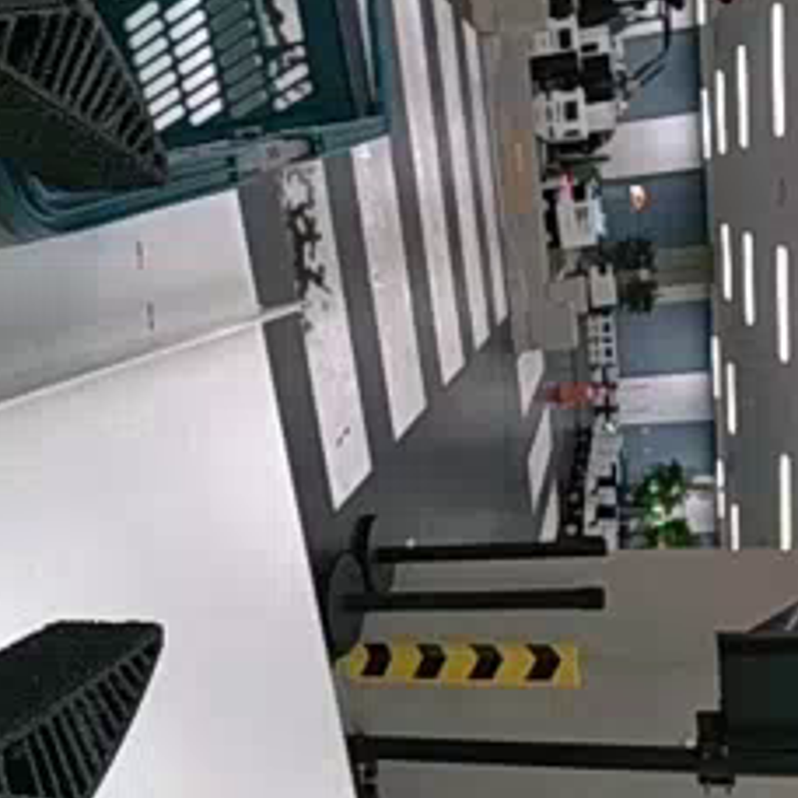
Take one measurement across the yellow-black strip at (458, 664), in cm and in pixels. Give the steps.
Actual size ≈ 77.4 cm
Edge pixels: (348, 662), (579, 668)
Size in pixels = √((579 − 348)² + (668 − 662)²) = 231 px
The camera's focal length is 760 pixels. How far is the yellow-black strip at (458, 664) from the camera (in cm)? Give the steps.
Distance from the camera = focal length × actual size / size in pixels = 760 × 77.4 / 231 = 254.6 cm
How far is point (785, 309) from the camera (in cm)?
797.9
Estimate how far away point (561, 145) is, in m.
9.559
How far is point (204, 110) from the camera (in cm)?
45.5
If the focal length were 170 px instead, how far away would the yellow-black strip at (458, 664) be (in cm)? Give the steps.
Distance from the camera = focal length × actual size / size in pixels = 170 × 77.4 / 231 = 57.0 cm
